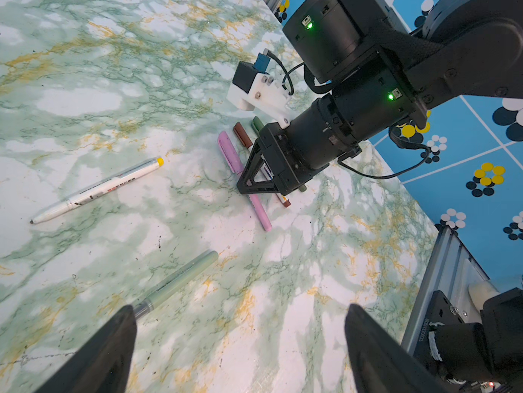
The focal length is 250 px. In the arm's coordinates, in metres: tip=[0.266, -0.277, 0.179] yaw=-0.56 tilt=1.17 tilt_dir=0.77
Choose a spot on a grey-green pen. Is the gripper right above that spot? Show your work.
Grey-green pen: pixel (175, 281)
Where the gripper would land: (140, 349)
Offset right in the image ~ 0.018 m
Offset up in the image ~ 0.050 m
Image right, in the arm's axes = (cos(yaw), sin(yaw)) = (cos(-0.56), sin(-0.56)) = (0.847, -0.531)
Image up, in the arm's axes = (-sin(yaw), cos(yaw)) = (0.531, 0.847)
Move = offset right * image right + offset up * image up = 0.018 * (0.847, -0.531) + 0.050 * (0.531, 0.847) = (0.042, 0.033) m
Goal = tip + move = (0.266, -0.277) + (0.042, 0.033) = (0.308, -0.244) m
Length of the move = sqrt(0.042**2 + 0.033**2) = 0.053 m
Lined up (within 0.02 m)? 0.053 >= 0.02, so no
